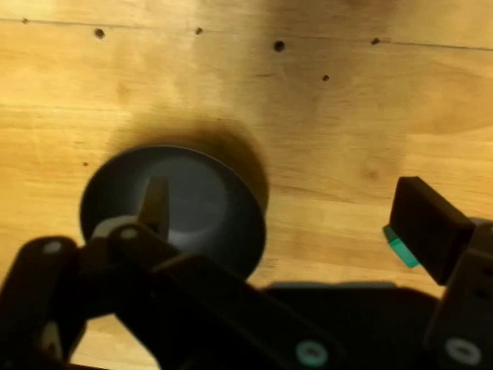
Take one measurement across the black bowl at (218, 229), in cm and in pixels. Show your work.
Real size ≈ 16.7 cm
Edges: (89, 181), (264, 225)
Size in the image = √((264 − 89)² + (225 − 181)²) = 180 px
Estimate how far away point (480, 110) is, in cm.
36.2
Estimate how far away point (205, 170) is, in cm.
41.8
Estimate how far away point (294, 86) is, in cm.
37.8
